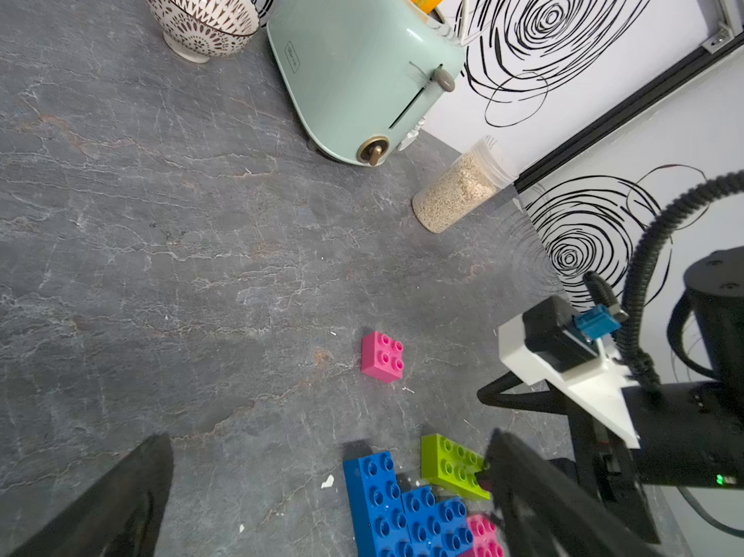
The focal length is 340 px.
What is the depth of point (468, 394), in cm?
37.0
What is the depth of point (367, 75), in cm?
33.6
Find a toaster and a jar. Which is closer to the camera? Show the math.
Toaster: pixel (350, 69), depth ≈ 34.3 cm
Jar: pixel (458, 193), depth ≈ 43.8 cm
Comparison: 34.3 < 43.8
Closer: toaster
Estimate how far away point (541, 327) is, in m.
0.208
